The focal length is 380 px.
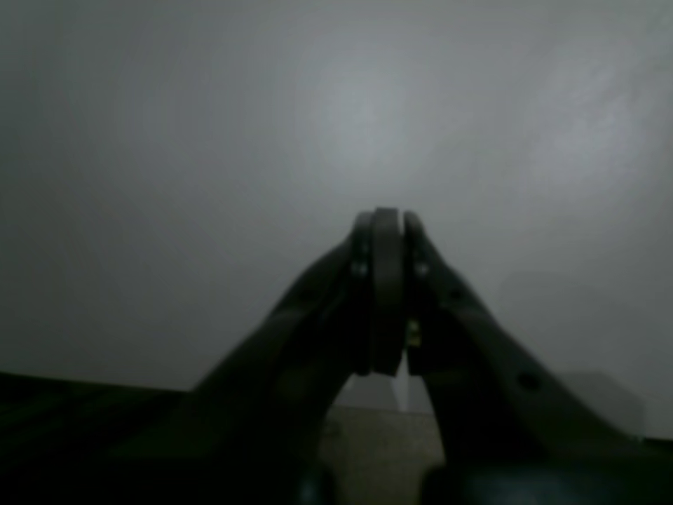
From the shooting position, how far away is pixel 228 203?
0.18 meters

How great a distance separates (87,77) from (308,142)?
0.422 ft

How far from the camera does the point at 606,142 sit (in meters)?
0.13

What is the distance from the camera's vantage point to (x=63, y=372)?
22.0 cm

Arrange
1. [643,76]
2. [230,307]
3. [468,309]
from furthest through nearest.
[230,307] → [643,76] → [468,309]

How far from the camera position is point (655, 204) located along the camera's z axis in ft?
0.40

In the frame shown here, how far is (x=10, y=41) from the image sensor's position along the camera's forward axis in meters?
0.23

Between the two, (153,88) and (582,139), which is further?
(153,88)

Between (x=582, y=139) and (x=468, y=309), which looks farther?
(x=582, y=139)

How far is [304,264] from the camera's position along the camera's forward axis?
17.0 centimetres

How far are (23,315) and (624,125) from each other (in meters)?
0.30

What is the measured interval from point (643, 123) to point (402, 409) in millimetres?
143

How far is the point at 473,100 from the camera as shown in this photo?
5.68 inches

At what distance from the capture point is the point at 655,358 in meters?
0.12

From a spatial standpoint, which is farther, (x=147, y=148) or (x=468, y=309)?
(x=147, y=148)

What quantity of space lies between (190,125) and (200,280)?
74 millimetres

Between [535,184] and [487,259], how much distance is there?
3.3cm

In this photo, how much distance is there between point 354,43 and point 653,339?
16.4 centimetres

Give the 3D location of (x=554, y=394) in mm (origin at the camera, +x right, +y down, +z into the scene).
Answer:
(35, 23, 57)

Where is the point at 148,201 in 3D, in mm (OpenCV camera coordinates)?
(-90, -25, 199)

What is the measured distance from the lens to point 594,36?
0.423ft

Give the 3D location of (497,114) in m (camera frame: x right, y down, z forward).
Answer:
(0.062, -0.053, 0.141)

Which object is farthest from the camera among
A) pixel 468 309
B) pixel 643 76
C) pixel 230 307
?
pixel 230 307
